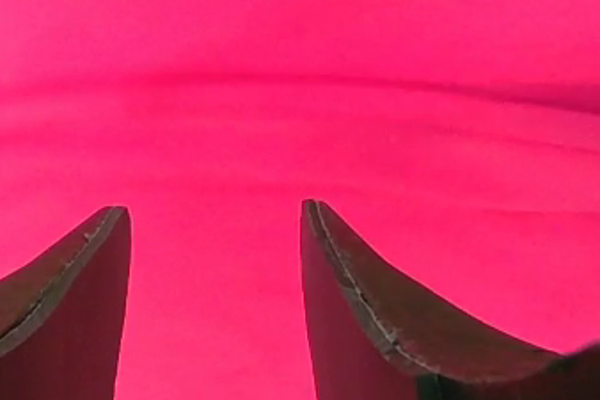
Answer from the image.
1. How much further along its pointing direction must the tool tip go to reach the level of the pink cloth located at 201,91?
3.3 inches.
2. how much left or right till im lined up with the pink cloth located at 201,91
0.3 inches to the left.
